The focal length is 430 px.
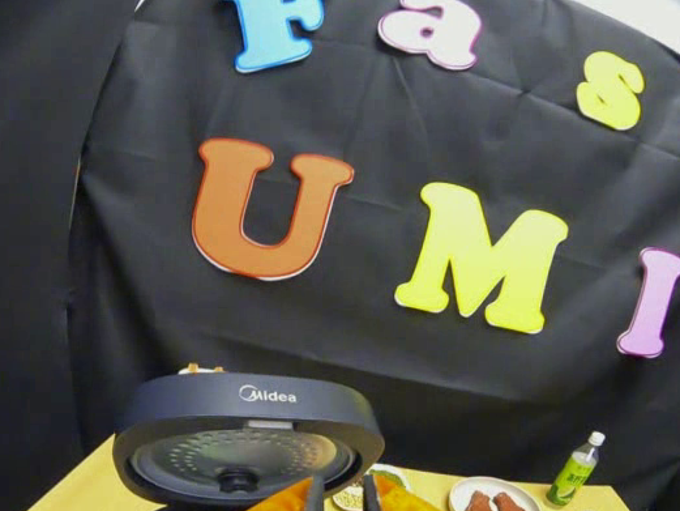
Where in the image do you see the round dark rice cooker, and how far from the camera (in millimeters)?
(244, 488), 323 millimeters

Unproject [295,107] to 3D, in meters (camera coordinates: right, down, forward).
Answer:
(-0.093, -0.346, 0.806)

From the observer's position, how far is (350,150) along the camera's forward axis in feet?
2.659

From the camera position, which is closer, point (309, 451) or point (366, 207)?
point (309, 451)

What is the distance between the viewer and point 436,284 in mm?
814

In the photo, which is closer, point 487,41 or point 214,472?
point 214,472

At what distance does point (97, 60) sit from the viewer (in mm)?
682

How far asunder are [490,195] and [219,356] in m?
0.670

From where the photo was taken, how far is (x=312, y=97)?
2.636 feet

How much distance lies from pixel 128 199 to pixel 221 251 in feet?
0.802

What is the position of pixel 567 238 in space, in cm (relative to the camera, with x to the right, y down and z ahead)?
(48.1, -5.3, 79.6)

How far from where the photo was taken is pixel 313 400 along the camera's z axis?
0.265 m

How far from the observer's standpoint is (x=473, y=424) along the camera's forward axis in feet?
2.621

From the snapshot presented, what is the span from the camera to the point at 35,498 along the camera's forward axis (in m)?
0.637

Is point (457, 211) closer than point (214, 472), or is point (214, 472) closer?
point (214, 472)

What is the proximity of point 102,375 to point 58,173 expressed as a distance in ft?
1.713

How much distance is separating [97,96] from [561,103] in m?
0.993

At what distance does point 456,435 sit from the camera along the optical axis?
0.804m
